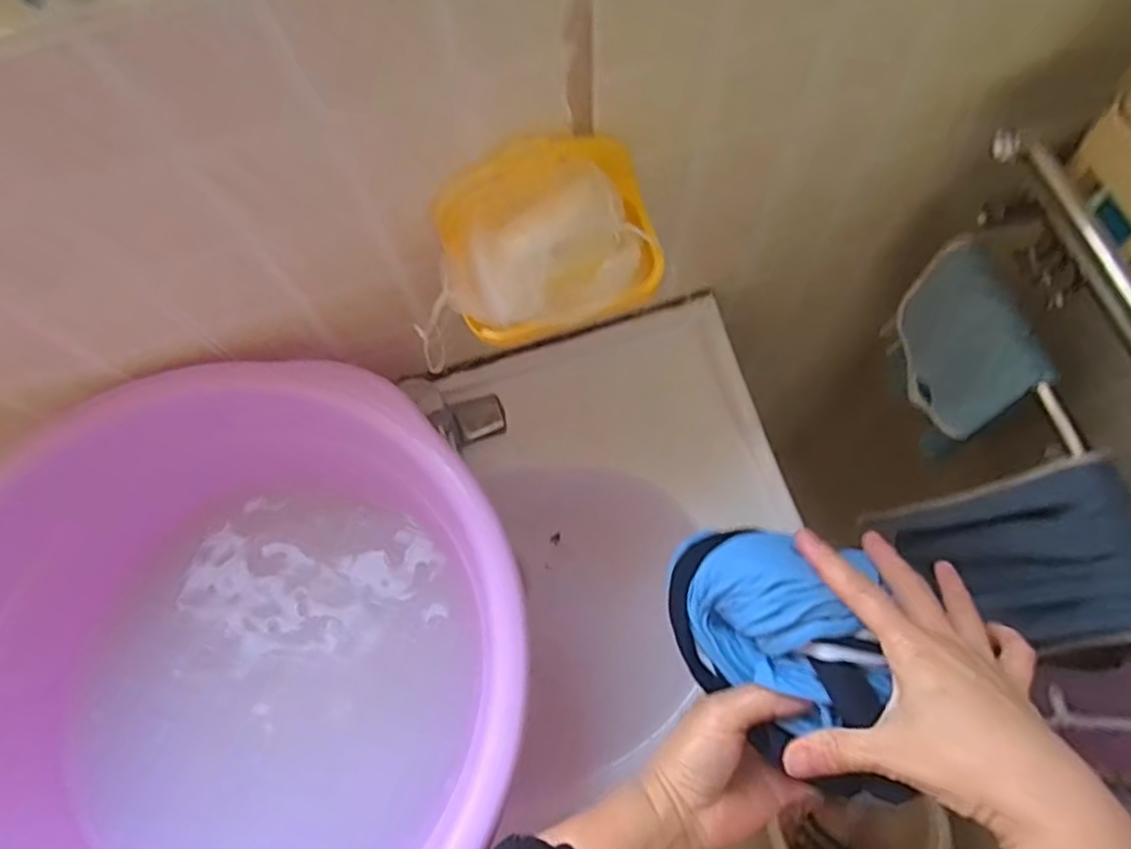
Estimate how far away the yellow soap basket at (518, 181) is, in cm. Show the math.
Edge pixels: (442, 251), (640, 189)
Actual size ≈ 13.4 cm
Size in pixels = √((640 - 442)² + (251 - 189)²) = 207 px
Focal length ≈ 670 px
Depth = focal length · actual size / size in pixels = 670 · 13.4 / 207 = 43.4 cm
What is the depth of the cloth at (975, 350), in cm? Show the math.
Edge pixels: (921, 272), (1009, 407)
Actual size ≈ 14.8 cm
Size in pixels = √((1009 - 921)² + (407 - 272)²) = 161 px
Depth = focal length · actual size / size in pixels = 670 · 14.8 / 161 = 61.6 cm
